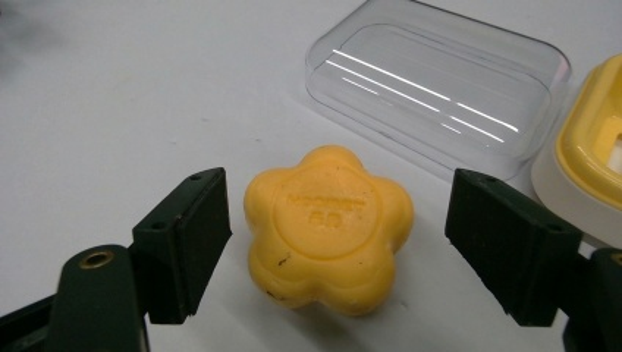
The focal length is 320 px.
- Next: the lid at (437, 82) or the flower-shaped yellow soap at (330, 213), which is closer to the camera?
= flower-shaped yellow soap
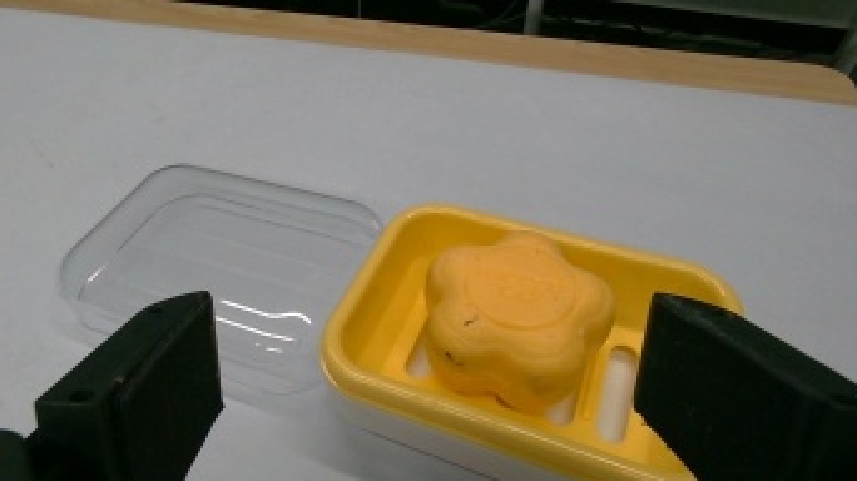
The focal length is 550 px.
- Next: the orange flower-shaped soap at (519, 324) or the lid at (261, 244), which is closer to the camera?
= orange flower-shaped soap
